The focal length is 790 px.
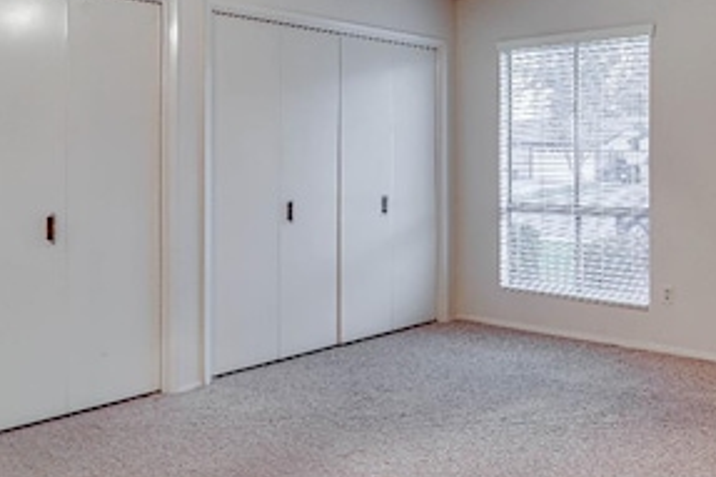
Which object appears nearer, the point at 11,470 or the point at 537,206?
the point at 11,470

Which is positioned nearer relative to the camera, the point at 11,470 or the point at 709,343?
the point at 11,470

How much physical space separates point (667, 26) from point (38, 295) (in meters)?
3.66

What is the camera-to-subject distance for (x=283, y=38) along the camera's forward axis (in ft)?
15.8

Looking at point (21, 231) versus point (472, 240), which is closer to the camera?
point (21, 231)

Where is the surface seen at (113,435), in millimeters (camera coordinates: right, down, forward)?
(-1020, 837, 3910)

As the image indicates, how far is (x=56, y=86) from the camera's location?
159 inches

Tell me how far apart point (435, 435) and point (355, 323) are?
73.6 inches

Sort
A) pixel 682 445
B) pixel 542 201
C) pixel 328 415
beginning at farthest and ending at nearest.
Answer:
pixel 542 201 > pixel 328 415 > pixel 682 445

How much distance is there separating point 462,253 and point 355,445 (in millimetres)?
2588

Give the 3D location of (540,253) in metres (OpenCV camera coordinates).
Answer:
(1.25, 0.11, 5.37)

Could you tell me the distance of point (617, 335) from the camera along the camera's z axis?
4971 mm

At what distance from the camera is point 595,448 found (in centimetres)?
332

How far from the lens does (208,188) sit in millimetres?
4545

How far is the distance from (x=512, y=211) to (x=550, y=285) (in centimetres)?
59

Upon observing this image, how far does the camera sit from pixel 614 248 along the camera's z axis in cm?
493

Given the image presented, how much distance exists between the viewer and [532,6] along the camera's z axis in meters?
5.24

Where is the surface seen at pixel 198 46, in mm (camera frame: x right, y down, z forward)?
(-832, -1042, 4432)

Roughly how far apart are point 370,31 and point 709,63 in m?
2.22

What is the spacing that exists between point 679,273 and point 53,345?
11.0 feet

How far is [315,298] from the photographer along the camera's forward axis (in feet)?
17.0

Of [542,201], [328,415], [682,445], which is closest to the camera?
[682,445]

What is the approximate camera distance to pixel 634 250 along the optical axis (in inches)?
189
